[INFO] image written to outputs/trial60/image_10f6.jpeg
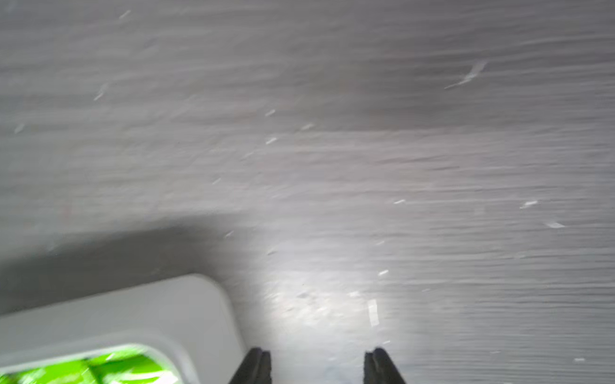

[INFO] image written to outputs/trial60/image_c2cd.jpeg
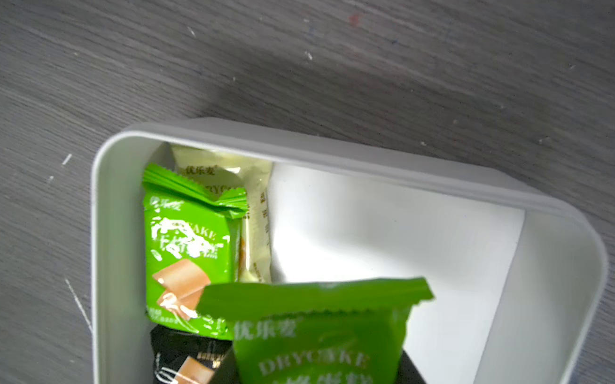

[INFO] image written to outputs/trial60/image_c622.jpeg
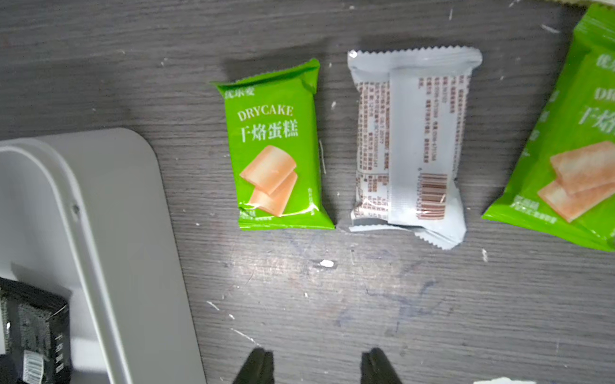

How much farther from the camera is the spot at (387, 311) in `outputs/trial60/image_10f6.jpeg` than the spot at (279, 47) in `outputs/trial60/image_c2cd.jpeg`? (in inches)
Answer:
1.3 inches
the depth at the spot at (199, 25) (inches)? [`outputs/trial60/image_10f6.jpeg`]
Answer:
6.7 inches
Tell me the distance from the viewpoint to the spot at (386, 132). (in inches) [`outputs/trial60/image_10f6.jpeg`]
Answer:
6.6 inches
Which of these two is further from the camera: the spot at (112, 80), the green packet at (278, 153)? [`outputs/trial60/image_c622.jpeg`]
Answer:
The spot at (112, 80)
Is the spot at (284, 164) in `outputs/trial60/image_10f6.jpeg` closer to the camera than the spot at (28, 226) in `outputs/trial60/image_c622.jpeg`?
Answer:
Yes
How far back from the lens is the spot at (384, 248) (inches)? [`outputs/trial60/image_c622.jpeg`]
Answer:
6.6 inches
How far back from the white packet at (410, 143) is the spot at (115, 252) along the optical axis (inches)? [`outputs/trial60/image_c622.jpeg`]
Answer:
0.8 inches
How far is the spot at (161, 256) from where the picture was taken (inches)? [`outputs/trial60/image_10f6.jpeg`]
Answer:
8.1 inches
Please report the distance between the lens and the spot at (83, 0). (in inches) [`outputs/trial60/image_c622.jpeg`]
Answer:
7.0 inches
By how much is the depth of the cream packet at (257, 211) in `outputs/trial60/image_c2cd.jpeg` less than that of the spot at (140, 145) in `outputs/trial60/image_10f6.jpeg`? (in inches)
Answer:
1.4 inches
